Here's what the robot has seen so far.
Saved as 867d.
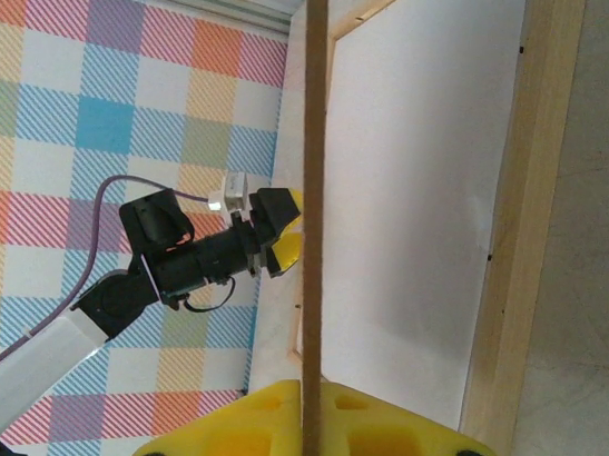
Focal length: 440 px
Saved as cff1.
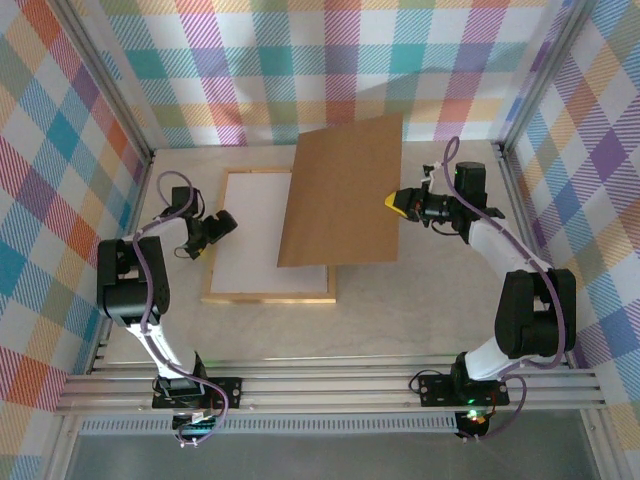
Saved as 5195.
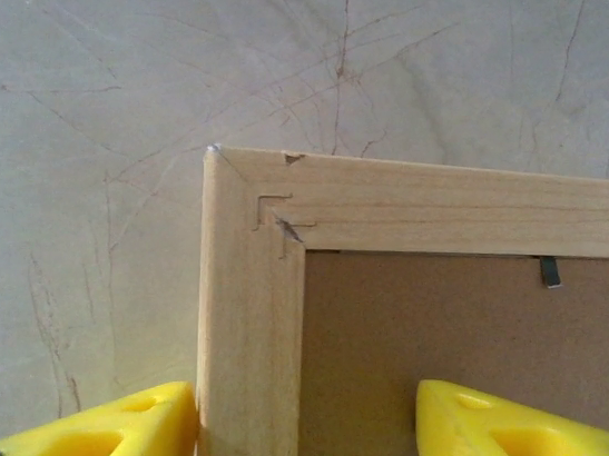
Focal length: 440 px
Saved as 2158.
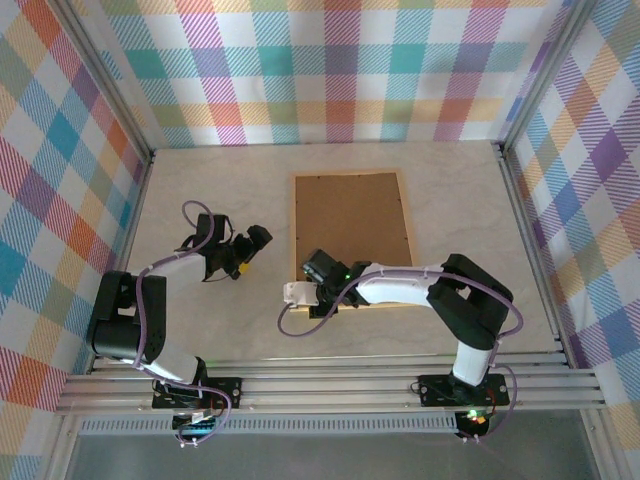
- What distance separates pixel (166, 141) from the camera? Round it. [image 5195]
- Around 10 centimetres
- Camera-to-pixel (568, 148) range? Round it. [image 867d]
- Around 27 centimetres
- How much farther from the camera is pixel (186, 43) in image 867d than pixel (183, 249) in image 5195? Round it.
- 69 centimetres
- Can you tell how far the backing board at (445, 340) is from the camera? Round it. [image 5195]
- Around 10 centimetres
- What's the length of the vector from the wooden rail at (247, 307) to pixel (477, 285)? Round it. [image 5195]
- Around 6 centimetres
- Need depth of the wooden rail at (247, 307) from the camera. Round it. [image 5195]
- Around 8 centimetres
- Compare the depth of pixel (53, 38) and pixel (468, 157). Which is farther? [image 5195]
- Pixel (468, 157)
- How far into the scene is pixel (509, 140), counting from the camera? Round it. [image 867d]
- Around 31 centimetres
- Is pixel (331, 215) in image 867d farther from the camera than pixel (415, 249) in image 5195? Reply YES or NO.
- YES
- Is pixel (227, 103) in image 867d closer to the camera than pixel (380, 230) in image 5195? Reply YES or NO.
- NO
